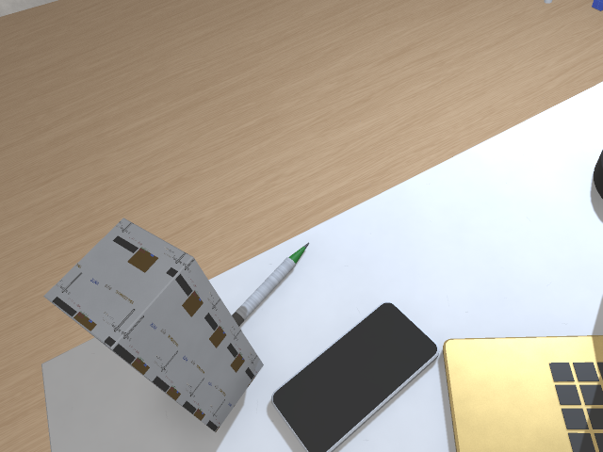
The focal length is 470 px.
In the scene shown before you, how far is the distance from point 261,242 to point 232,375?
91.2 cm

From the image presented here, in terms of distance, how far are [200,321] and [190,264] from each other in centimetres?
5.6

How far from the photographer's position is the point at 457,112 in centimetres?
150.0

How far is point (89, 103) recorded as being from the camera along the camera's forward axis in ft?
6.286

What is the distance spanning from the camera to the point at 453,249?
1.660ft

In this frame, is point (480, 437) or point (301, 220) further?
point (301, 220)

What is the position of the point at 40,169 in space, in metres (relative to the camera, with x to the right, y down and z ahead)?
(-0.945, -0.203, 1.705)

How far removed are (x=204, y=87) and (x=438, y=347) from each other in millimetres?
1626

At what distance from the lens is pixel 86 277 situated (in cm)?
31.7

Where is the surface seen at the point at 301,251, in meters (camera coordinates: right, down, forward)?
(0.001, 0.029, 0.528)

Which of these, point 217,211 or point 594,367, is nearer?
point 594,367

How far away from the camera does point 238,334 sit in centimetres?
40.1

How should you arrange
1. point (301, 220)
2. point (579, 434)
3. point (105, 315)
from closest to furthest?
point (105, 315) < point (579, 434) < point (301, 220)

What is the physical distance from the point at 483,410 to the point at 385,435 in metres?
0.085

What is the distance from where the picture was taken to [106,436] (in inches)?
17.70

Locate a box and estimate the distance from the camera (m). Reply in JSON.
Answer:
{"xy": [160, 320], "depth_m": 0.308}

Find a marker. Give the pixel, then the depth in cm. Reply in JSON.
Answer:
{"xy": [267, 286], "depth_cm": 50.4}

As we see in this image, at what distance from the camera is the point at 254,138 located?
5.243 feet

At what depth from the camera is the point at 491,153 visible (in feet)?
1.896

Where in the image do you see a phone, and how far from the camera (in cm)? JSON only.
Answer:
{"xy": [353, 378], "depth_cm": 43.3}
